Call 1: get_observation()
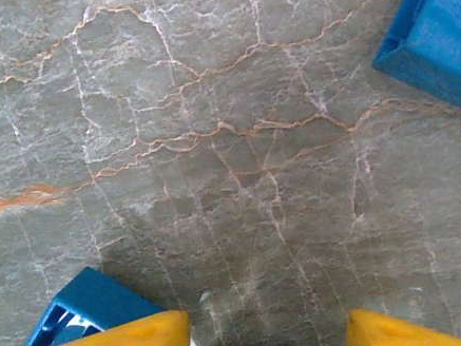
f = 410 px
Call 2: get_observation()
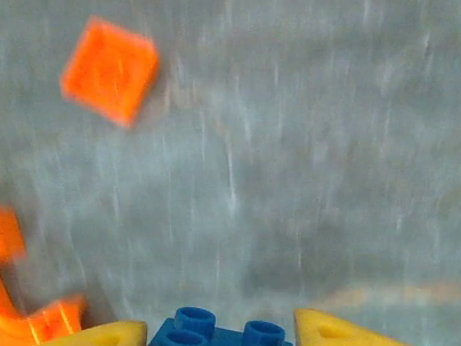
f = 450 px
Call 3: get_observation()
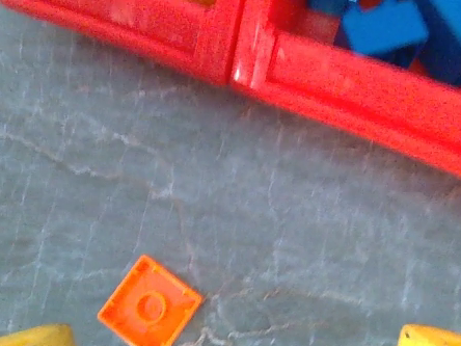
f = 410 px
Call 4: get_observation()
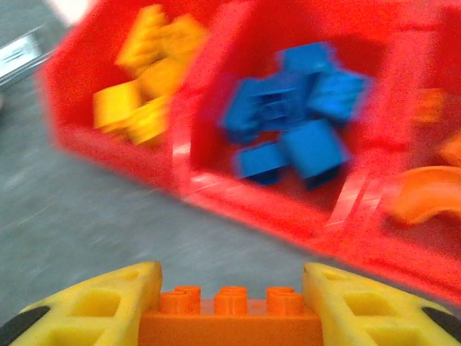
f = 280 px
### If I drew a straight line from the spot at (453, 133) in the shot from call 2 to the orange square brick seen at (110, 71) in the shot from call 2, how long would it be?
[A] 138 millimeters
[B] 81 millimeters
A

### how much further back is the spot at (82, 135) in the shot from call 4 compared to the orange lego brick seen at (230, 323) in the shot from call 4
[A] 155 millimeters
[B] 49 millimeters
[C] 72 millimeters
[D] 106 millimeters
A

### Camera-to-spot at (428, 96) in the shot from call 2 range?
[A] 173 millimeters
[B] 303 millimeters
A

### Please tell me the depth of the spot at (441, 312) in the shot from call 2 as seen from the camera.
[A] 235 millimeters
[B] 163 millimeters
B

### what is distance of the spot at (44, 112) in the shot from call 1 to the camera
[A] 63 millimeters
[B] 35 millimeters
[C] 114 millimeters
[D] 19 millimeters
C

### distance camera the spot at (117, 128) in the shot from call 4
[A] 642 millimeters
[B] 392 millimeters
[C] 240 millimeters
C

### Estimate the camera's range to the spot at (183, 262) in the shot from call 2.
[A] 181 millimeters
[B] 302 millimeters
A

